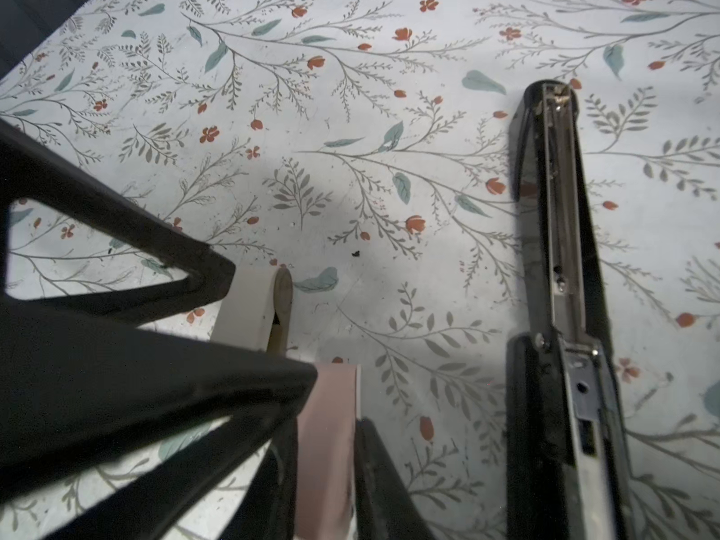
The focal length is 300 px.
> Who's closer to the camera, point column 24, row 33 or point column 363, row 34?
That's point column 363, row 34.
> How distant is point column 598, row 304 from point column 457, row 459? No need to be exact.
approx 0.09 metres
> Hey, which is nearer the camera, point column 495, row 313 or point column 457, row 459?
It looks like point column 457, row 459 is nearer.
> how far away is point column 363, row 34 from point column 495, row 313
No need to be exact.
It's about 0.24 metres.
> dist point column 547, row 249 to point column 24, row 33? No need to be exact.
Looks like 0.58 metres.
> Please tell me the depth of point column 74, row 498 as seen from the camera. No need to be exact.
Maybe 0.14 metres.
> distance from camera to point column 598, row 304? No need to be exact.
Depth: 0.14 metres.
